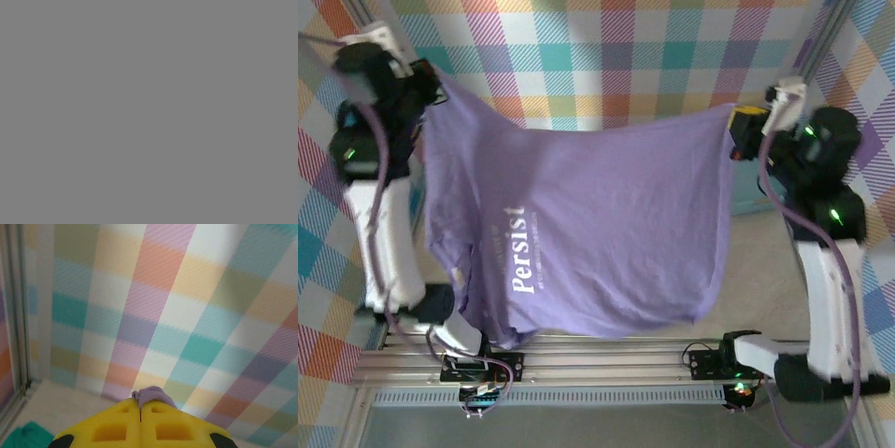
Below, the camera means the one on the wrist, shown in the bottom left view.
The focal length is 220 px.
### Is the point at x=238, y=402 or is the metal frame post at x=12, y=294 the farther one from the camera?
The point at x=238, y=402

### Please identify which of the t-shirt at x=153, y=393 and the point at x=157, y=375 is nearest the camera.
The t-shirt at x=153, y=393

### What's the distance from my viewpoint to the point at x=4, y=311?
0.490 m

